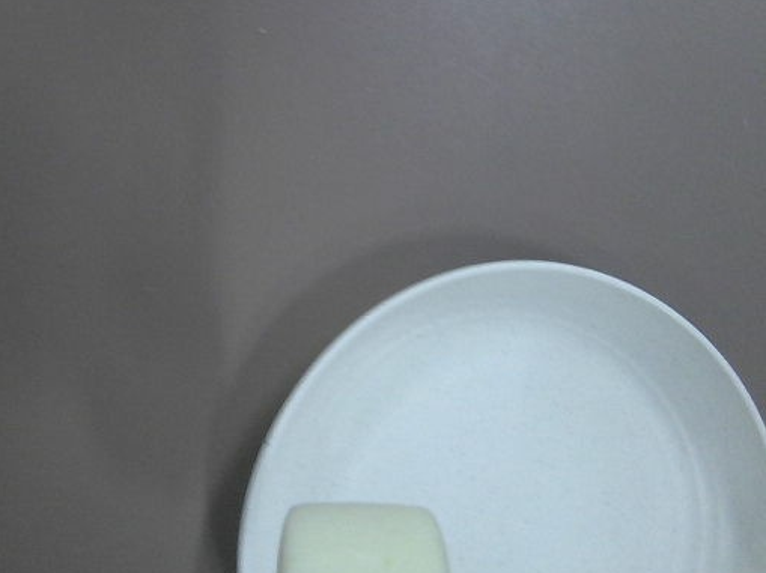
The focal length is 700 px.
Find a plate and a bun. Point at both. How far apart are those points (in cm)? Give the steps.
Plate: at (551, 421), depth ≈ 26.8 cm
Bun: at (366, 555), depth ≈ 13.6 cm
Offset across the image ≈ 8.2 cm
Depth offset = 26.8 - 13.6 = 13.2 cm
Distance = √(offset across the image² + depth offset²) = √(8.2² + 13.2²) = 15.5 cm
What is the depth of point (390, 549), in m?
0.14
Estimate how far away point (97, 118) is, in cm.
26.1
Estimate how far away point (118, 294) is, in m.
0.26
